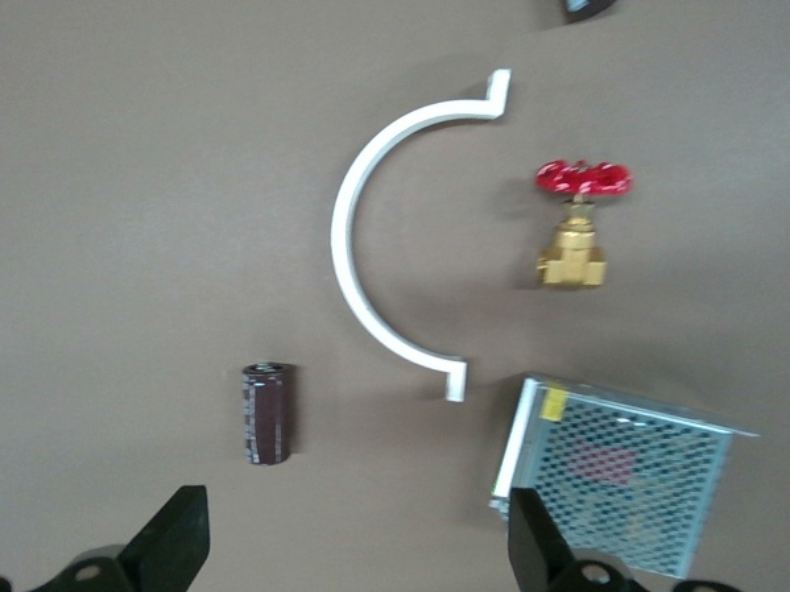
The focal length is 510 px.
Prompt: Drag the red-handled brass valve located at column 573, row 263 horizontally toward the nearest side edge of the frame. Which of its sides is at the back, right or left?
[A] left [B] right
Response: A

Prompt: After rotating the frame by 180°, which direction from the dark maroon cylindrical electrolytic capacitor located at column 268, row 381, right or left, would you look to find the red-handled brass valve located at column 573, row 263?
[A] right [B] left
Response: B

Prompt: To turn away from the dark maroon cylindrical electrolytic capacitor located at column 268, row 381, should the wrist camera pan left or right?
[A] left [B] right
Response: B

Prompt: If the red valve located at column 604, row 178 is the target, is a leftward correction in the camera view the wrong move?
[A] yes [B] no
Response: A

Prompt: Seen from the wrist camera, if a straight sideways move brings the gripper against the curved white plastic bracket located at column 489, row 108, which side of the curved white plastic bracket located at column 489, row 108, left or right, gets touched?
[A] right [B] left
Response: B

